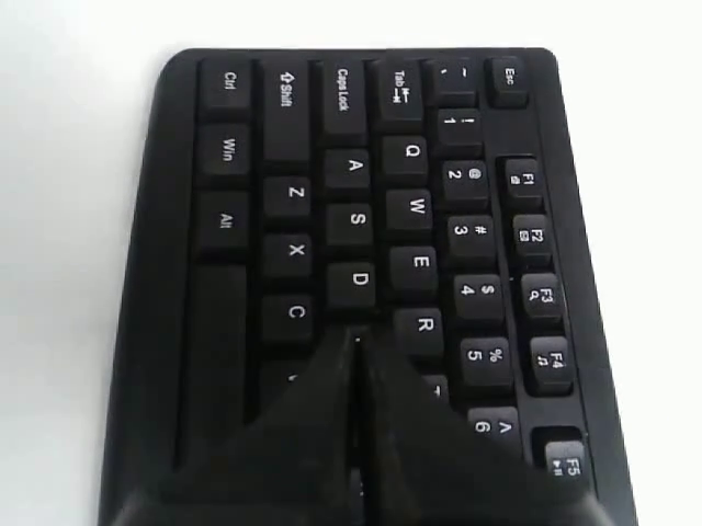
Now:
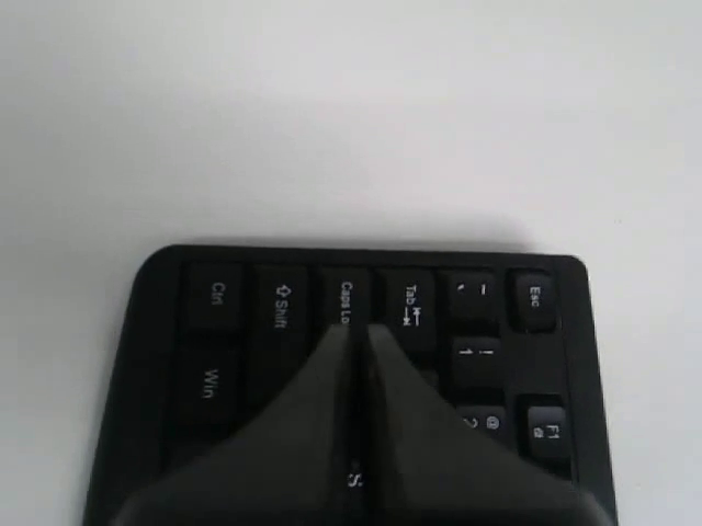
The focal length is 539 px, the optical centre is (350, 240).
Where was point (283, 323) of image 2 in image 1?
[288, 103]
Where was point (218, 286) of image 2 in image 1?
[230, 75]
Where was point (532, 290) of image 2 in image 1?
[507, 71]
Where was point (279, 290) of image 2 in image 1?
[283, 77]
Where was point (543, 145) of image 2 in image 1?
out of view
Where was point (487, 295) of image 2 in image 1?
[467, 77]
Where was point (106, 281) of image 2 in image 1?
[132, 90]
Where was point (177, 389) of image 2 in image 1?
[200, 156]
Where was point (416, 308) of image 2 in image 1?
[404, 89]
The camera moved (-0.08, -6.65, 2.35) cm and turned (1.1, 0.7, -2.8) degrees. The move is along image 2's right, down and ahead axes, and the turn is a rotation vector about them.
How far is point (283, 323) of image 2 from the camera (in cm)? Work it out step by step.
In image 1: (288, 103)
Lens distortion: small
Without the rotation = (288, 103) rotated by (-1.1, -0.7, 2.8) degrees = (288, 111)
Shift in y = 111 - 323 = -212 px
Pixels from centre = 111 - 240 = -129 px
Depth = (focal length * move down - pixels from centre * move ahead) / shift = (539 * (-6.65) - (-129) * 2.35) / (-212) = (-3584.35 - (-303.15)) / (-212) = -3281.2 / (-212) = 15.5 cm
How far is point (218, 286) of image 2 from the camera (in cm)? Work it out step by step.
In image 1: (230, 75)
Lens distortion: small
Without the rotation = (230, 75) rotated by (-1.1, -0.7, 2.8) degrees = (232, 80)
Shift in y = 80 - 286 = -206 px
Pixels from centre = 80 - 240 = -160 px
Depth = (focal length * move down - pixels from centre * move ahead) / shift = (539 * (-6.65) - (-160) * 2.35) / (-206) = (-3584.35 - (-376)) / (-206) = -3208.35 / (-206) = 15.6 cm
